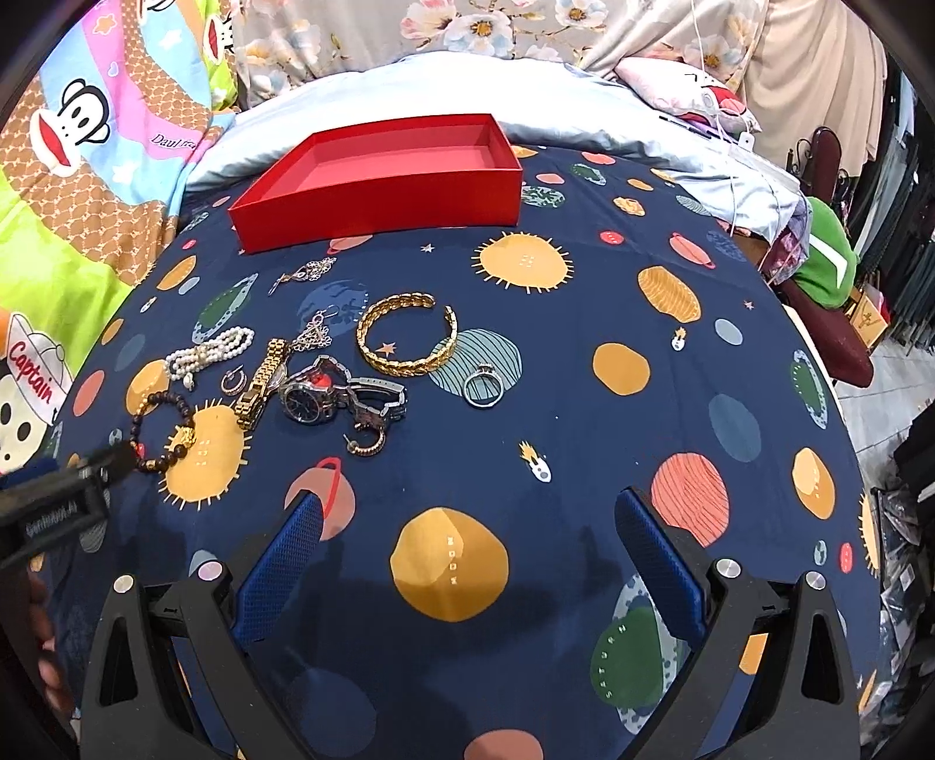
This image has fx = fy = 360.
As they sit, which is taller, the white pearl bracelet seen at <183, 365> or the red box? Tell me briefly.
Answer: It's the red box.
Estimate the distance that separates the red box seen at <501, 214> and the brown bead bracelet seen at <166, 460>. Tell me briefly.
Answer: ~28.5 cm
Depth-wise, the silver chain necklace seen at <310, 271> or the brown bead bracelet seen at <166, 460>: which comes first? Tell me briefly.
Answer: It looks like the brown bead bracelet is nearer.
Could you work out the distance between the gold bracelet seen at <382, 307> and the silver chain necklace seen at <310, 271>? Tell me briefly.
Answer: About 8.1 cm apart.
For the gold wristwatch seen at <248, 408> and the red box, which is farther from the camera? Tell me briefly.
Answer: I think the red box.
